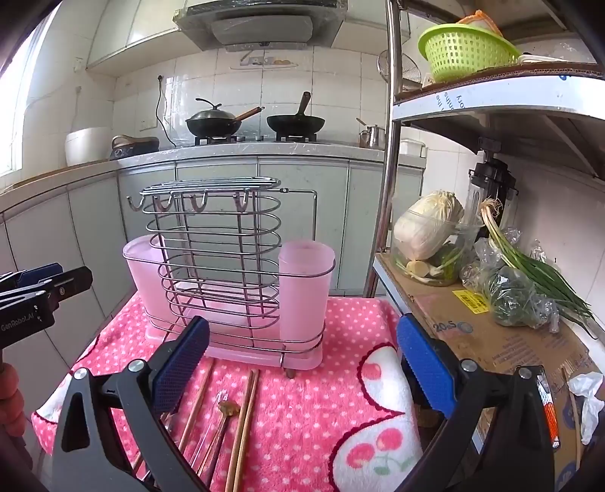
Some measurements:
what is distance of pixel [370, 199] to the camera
Approx. 40.2 in

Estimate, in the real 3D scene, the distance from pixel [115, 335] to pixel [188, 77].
Approx. 65.7 in

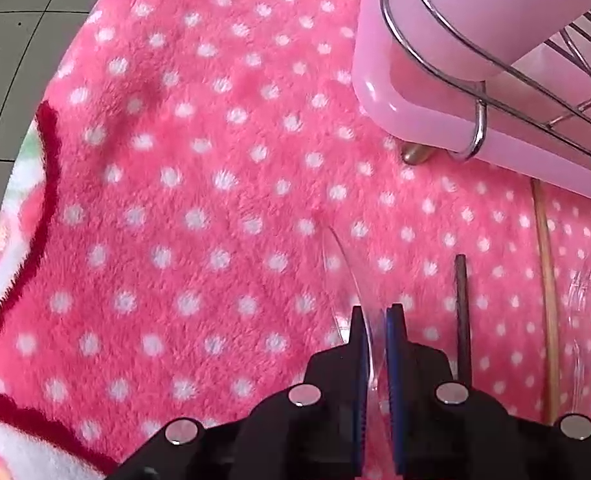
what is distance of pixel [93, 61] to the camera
Approx. 5.0 in

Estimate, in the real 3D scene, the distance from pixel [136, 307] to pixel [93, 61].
Approx. 3.6 in

